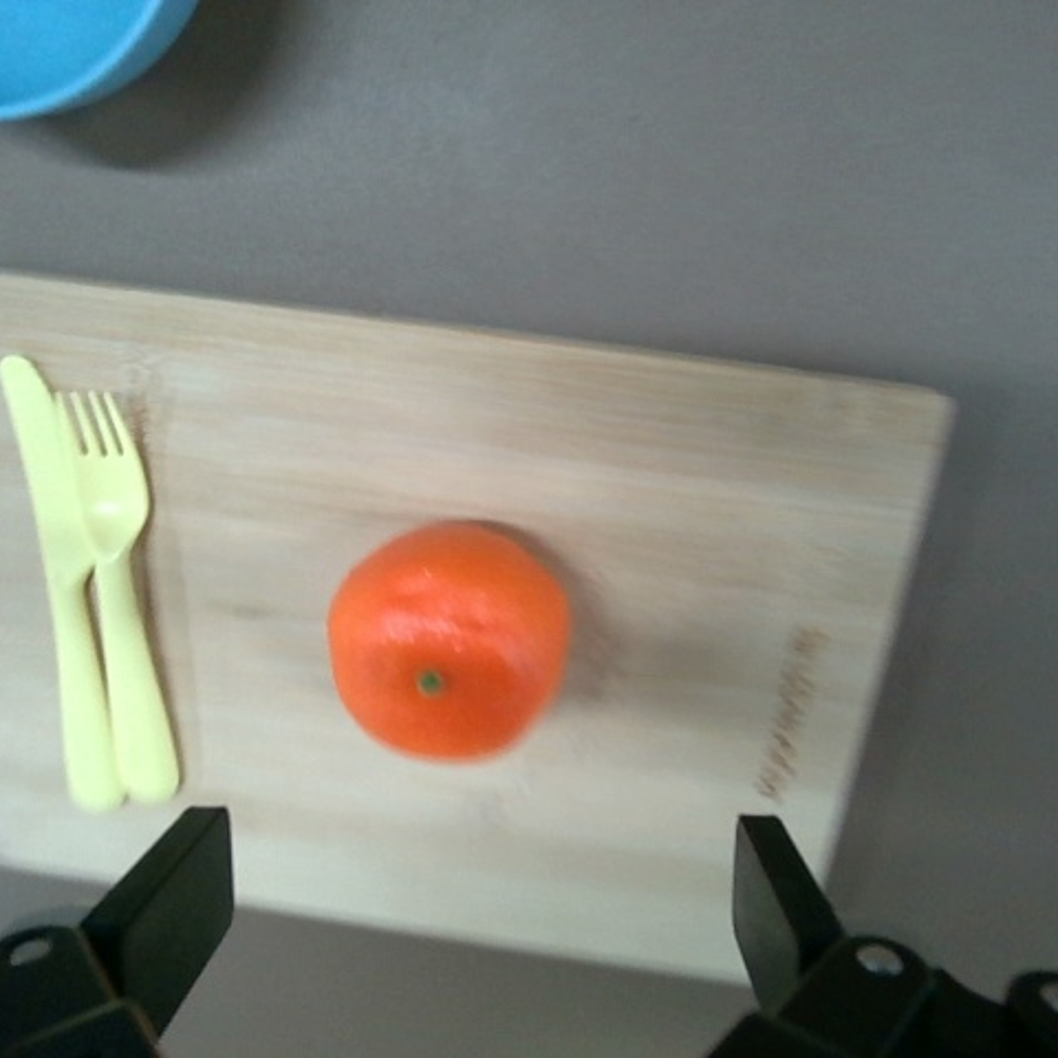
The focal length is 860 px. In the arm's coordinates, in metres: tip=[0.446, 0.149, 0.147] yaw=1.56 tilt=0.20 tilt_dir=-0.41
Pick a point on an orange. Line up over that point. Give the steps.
Orange: pixel (450, 622)
Going straight down, the gripper lands at: (526, 666)
Error right in the picture: about -0.021 m
Error up in the picture: about 0.015 m
Picture right, in the arm's axes = (cos(yaw), sin(yaw)) = (cos(1.56), sin(1.56)) = (0.011, 1.000)
Picture up, in the arm's axes = (-sin(yaw), cos(yaw)) = (-1.000, 0.011)
Move = error right * picture right + error up * picture up = -0.021 * (0.011, 1.000) + 0.015 * (-1.000, 0.011) = (-0.015, -0.021) m
Target = tip + move = (0.446, 0.149) + (-0.015, -0.021) = (0.431, 0.128) m
Length of the move = sqrt((-0.015)^2 + (-0.021)^2) = 0.026 m
Already lined up (within 0.02 m)? 0.026 >= 0.02, so no
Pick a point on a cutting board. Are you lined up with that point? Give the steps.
Cutting board: pixel (724, 512)
Going straight down, the gripper lands at: (526, 666)
Error right in the picture: about 0.062 m
Error up in the picture: about 0.034 m
Picture right, in the arm's axes = (cos(yaw), sin(yaw)) = (cos(1.56), sin(1.56)) = (0.011, 1.000)
Picture up, in the arm's axes = (-sin(yaw), cos(yaw)) = (-1.000, 0.011)
Move = error right * picture right + error up * picture up = 0.062 * (0.011, 1.000) + 0.034 * (-1.000, 0.011) = (-0.033, 0.062) m
Target = tip + move = (0.446, 0.149) + (-0.033, 0.062) = (0.413, 0.211) m
Length of the move = sqrt((-0.033)^2 + 0.062^2) = 0.070 m
Lined up (within 0.02 m)? 0.070 >= 0.02, so no
